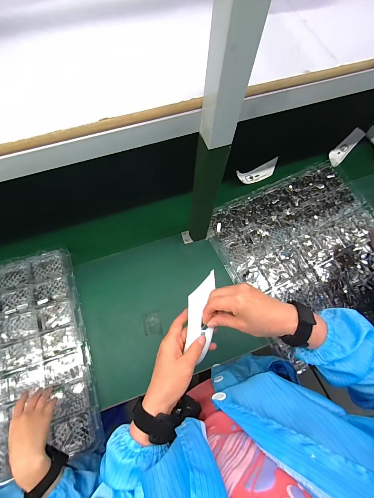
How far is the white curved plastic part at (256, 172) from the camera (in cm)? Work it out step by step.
Edge pixels: (236, 173), (278, 159)
Real size ≈ 15.4 cm
Size in the image = sqrt((278 - 236)^2 + (173 - 159)^2) = 44 px
Focal length ≈ 240 px
Distance = focal length * real size / size in the image = 240 * 15.4 / 44 = 84.0 cm
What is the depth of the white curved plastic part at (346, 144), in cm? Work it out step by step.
Edge pixels: (361, 129), (330, 163)
Real size ≈ 16.9 cm
Size in the image = sqrt((361 - 330)^2 + (163 - 129)^2) = 46 px
Distance = focal length * real size / size in the image = 240 * 16.9 / 46 = 88.2 cm
